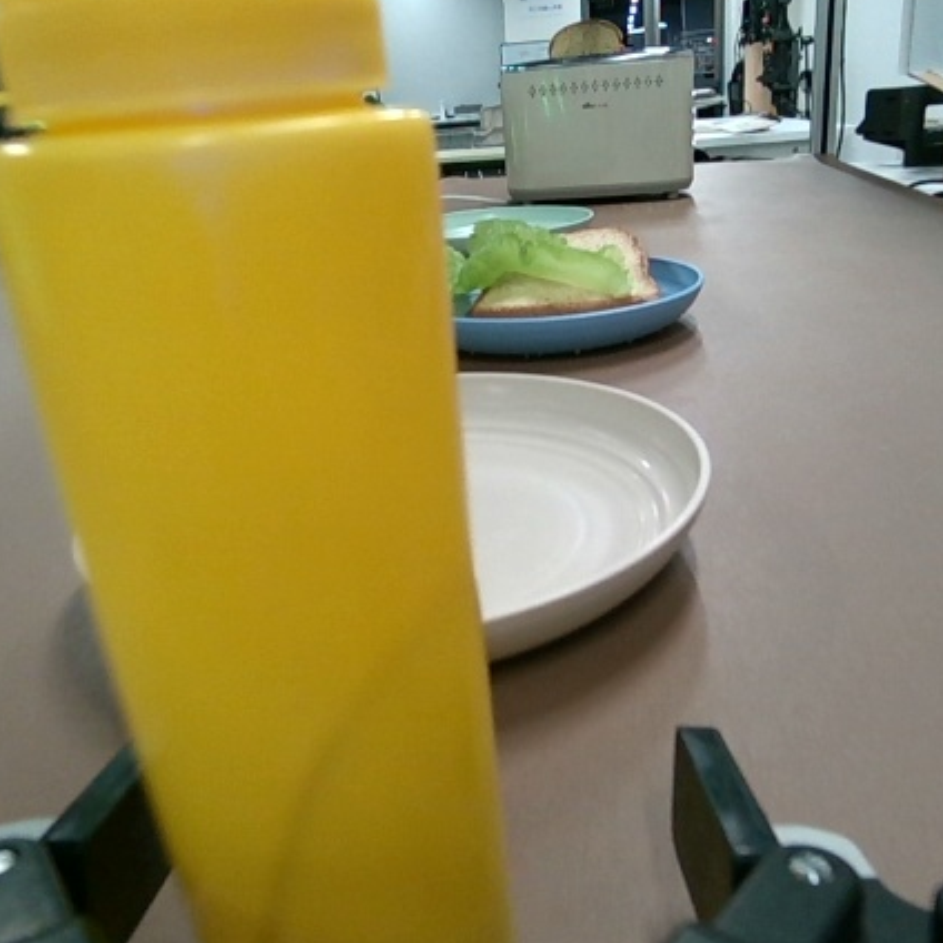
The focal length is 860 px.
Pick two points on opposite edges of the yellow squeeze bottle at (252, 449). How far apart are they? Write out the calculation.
Real size ≈ 3.9 cm
Opposite edges: (72, 514), (454, 378)
Size in the image = √((454 − 72)² + (514 − 378)²) = 405 px
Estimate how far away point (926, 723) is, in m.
0.19
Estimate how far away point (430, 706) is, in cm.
9.3
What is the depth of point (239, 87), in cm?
6.9
